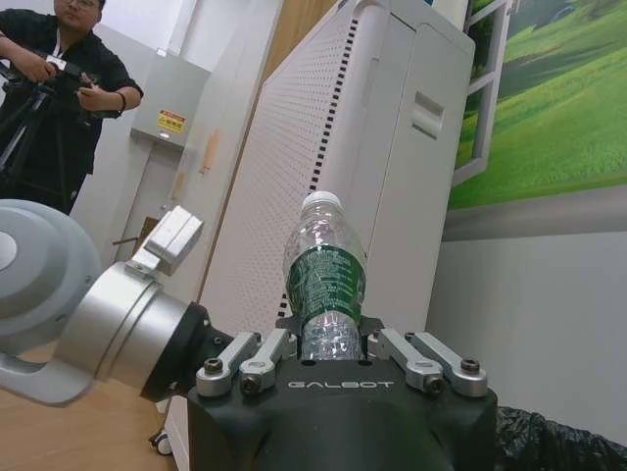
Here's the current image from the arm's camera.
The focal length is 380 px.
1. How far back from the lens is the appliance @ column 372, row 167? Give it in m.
About 0.658 meters.
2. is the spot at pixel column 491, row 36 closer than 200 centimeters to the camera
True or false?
true
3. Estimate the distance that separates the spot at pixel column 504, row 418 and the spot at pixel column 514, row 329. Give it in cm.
Approximately 56.1 centimeters.
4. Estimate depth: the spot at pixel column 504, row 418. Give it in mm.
274 millimeters or so.
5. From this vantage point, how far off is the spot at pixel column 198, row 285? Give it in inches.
The depth is 42.8 inches.
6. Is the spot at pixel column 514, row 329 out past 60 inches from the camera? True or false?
false
